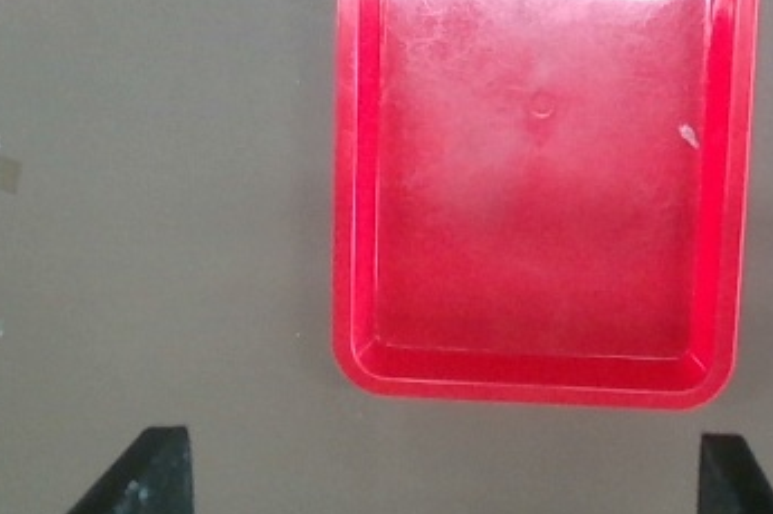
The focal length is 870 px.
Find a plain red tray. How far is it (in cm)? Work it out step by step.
Position in the image: (546, 43)
Edge pixels: (338, 136), (747, 153)
Size in pixels = √((747 − 338)² + (153 − 136)²) = 409 px
True size ≈ 26.3 cm
Distance from the camera = focal length × true size ÷ size in pixels = 870 × 26.3 ÷ 409 = 55.9 cm
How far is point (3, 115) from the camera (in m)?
0.598
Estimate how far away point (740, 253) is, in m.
0.560
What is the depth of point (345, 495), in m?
0.614
